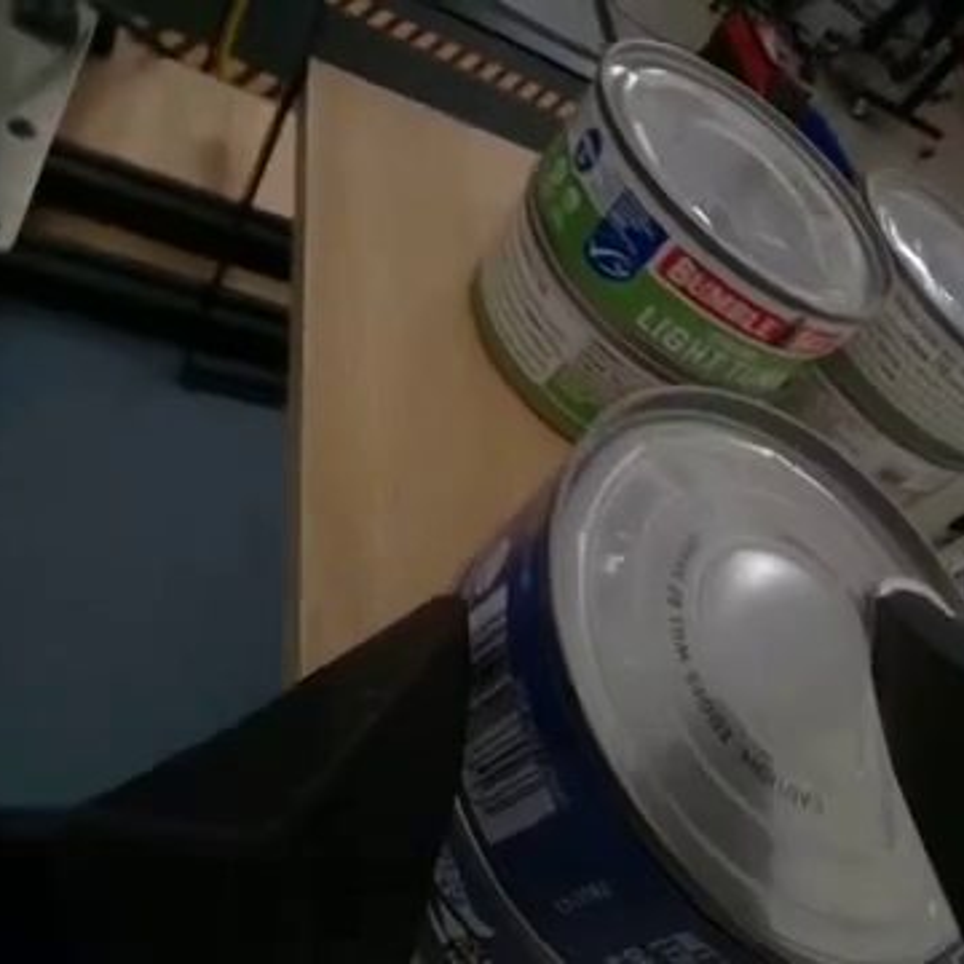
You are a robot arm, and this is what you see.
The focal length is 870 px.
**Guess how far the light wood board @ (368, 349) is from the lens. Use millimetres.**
It's about 193 millimetres away.

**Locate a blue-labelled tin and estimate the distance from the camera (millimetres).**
(716, 617), 109 millimetres

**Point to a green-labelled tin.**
(662, 242)

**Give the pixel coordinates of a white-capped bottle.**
I can't answer that: there isn't a white-capped bottle in the photo.

